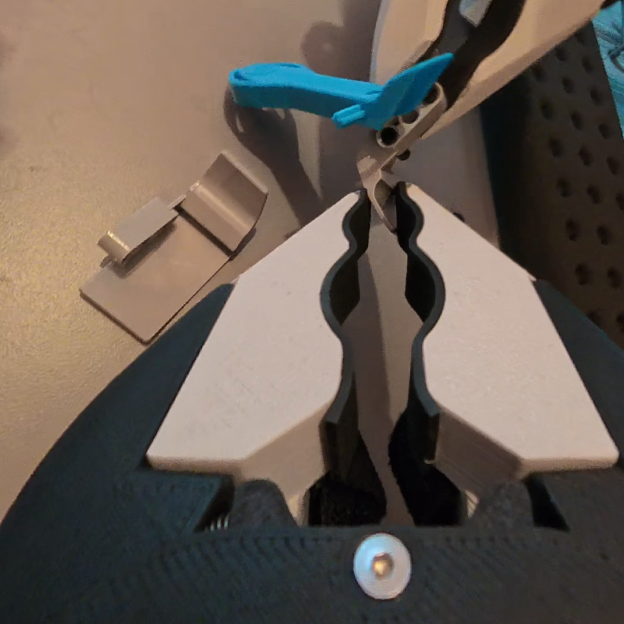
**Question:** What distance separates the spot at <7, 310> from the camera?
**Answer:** 139 millimetres

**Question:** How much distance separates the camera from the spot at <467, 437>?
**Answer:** 68 millimetres

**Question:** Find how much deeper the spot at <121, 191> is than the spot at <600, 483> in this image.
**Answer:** 93 millimetres

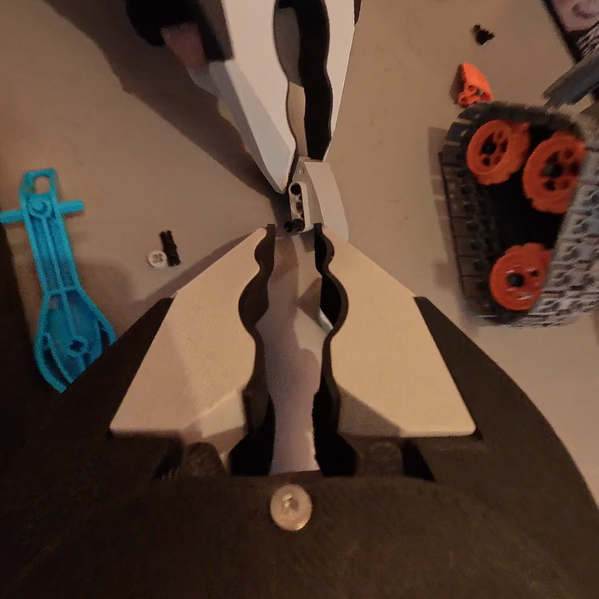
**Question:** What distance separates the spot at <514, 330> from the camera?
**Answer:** 212 millimetres

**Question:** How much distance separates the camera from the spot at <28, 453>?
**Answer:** 62 millimetres

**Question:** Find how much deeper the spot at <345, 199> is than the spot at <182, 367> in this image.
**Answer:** 116 millimetres

